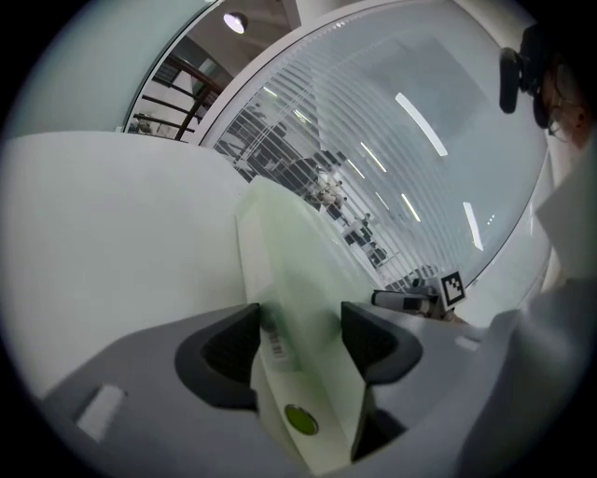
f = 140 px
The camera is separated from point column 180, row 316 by 2.8 inches.
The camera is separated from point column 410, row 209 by 14.0 inches.
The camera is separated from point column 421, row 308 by 7.1 inches.
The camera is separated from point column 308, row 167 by 14.6 inches.
